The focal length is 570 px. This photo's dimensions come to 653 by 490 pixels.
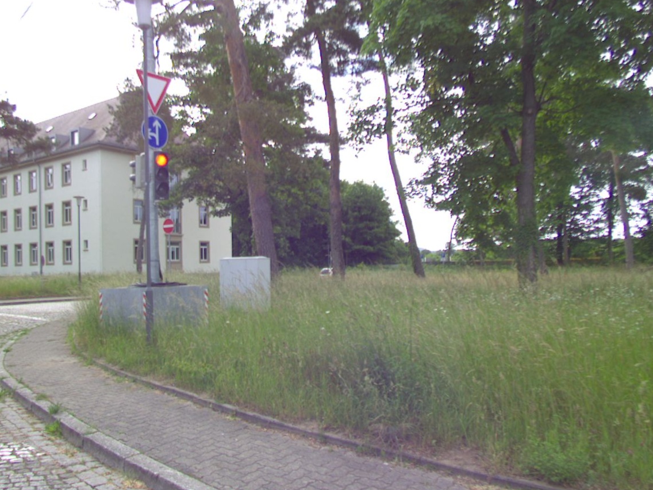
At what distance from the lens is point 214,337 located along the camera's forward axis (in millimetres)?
7692

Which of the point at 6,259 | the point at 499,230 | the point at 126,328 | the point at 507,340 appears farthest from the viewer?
the point at 6,259

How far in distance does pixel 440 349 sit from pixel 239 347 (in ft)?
9.59

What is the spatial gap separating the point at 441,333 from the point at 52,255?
52.9 m

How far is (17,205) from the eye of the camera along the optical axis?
54.5 meters

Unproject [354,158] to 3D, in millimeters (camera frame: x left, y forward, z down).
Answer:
(-871, 19068, -2728)

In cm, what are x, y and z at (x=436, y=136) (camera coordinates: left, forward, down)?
(-376, 2100, -370)

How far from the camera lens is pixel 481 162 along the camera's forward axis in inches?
764

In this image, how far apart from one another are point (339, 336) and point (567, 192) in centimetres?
1528

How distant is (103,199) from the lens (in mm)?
47271

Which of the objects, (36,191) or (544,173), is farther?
(36,191)

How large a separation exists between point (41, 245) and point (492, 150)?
45611mm

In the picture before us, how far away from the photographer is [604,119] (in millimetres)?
17332

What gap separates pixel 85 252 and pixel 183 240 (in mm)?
10026

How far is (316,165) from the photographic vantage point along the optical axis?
1592 centimetres

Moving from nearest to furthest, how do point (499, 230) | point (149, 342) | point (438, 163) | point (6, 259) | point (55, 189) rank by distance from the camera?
point (149, 342) < point (438, 163) < point (499, 230) < point (55, 189) < point (6, 259)

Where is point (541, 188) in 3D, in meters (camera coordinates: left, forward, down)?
(-7.12, 20.54, -1.83)

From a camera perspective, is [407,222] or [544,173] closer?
[544,173]

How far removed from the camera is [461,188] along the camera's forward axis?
62.4 ft

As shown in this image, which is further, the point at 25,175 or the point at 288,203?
the point at 25,175

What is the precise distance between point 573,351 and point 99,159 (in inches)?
1895

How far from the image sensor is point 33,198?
2083 inches

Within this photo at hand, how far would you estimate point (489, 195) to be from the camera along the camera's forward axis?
21.0 meters
